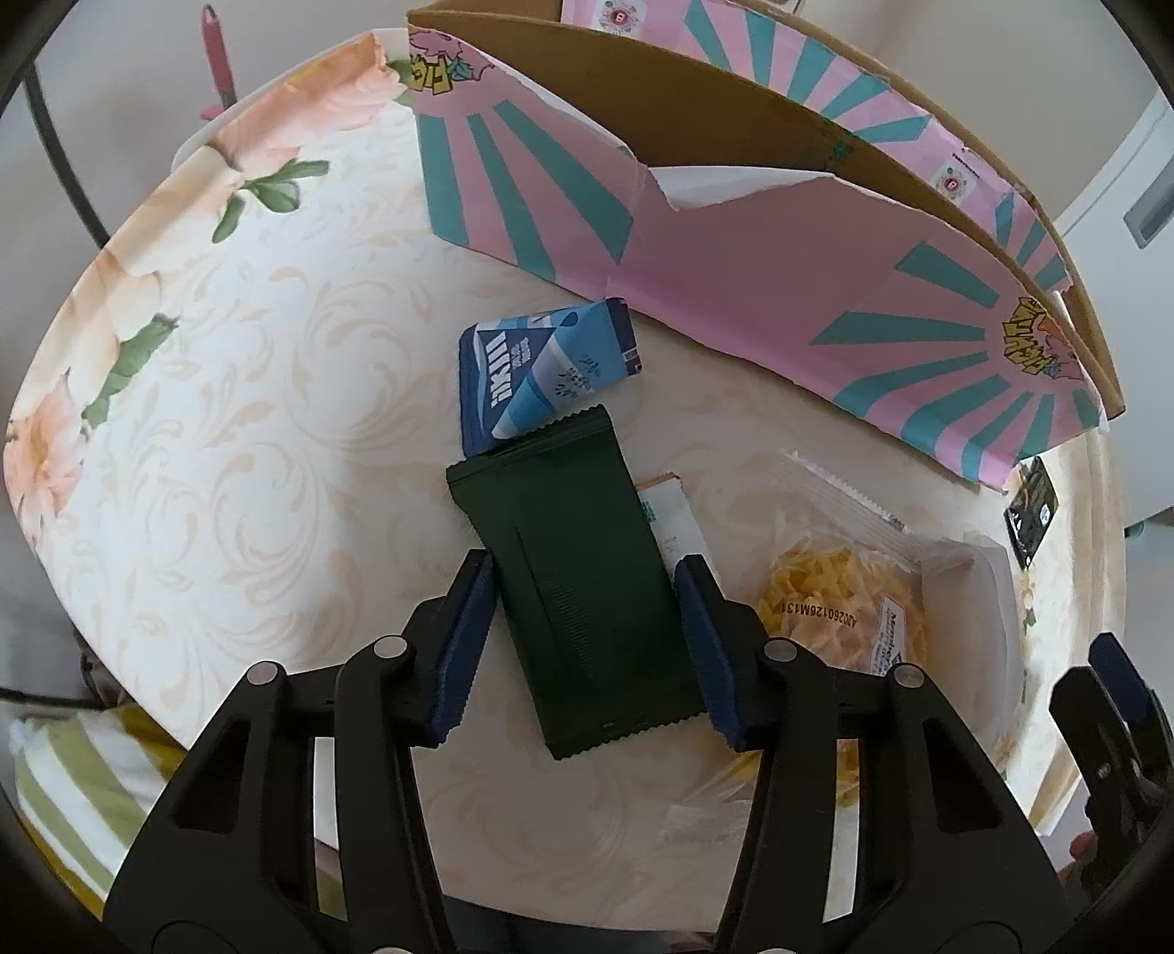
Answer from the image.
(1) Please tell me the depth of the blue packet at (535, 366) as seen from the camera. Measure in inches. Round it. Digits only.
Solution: 5
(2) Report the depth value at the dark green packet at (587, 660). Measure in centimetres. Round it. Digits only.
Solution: 11
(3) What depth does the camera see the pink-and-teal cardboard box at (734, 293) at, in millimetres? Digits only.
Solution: 142
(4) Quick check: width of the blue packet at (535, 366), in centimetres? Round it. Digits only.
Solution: 3
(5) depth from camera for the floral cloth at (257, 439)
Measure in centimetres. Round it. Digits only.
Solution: 12
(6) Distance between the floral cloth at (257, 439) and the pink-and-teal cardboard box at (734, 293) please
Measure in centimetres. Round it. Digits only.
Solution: 17
